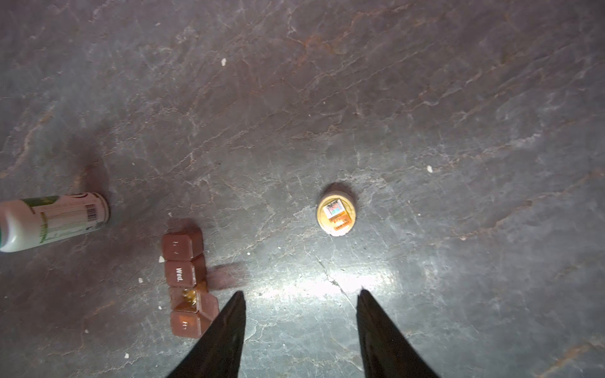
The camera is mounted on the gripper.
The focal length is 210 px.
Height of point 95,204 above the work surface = 0.6 in.
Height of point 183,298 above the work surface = 0.7 in.
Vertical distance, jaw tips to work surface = 5.1 in.
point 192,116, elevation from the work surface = 0.0 in.
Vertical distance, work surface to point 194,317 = 0.9 in.
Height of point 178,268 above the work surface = 0.9 in.
